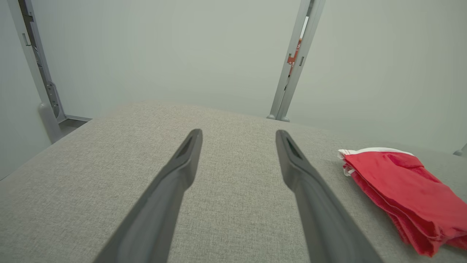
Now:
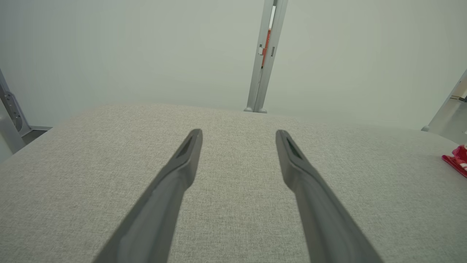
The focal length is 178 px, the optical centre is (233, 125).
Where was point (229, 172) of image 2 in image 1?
[260, 179]
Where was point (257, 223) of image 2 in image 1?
[288, 233]
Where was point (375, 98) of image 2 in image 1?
[405, 116]
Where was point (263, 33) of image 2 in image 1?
[294, 43]
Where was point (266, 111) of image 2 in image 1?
[289, 120]
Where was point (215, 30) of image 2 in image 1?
[246, 37]
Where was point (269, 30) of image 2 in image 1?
[300, 39]
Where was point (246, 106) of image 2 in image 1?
[269, 114]
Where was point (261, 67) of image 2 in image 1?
[288, 76]
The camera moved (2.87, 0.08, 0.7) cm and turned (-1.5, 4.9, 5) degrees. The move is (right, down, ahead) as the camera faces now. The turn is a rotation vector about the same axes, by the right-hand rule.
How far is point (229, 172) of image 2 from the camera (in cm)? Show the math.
Same point in image 1: (260, 179)
Lens distortion: small
With the camera's turn undone = (260, 179) rotated by (1.5, -4.9, -5) degrees = (249, 172)
Shift in x = 249 − 229 = 20 px
Pixels from centre = 249 − 233 = 16 px
Depth = (focal length × move right − pixels from centre × move ahead) / shift = (178 × 2.87 − 16 × 0.7) / 20 = (510.86 − 11.2) / 20 = 499.66 / 20 = 25.0 cm
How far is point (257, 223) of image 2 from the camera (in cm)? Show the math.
Same point in image 1: (288, 233)
Lens distortion: small
With the camera's turn undone = (288, 233) rotated by (1.5, -4.9, -5) degrees = (280, 220)
Shift in x = 280 − 257 = 23 px
Pixels from centre = 280 − 233 = 47 px
Depth = (focal length × move right − pixels from centre × move ahead) / shift = (178 × 2.87 − 47 × 0.7) / 23 = (510.86 − 32.9) / 23 = 477.96 / 23 = 20.8 cm
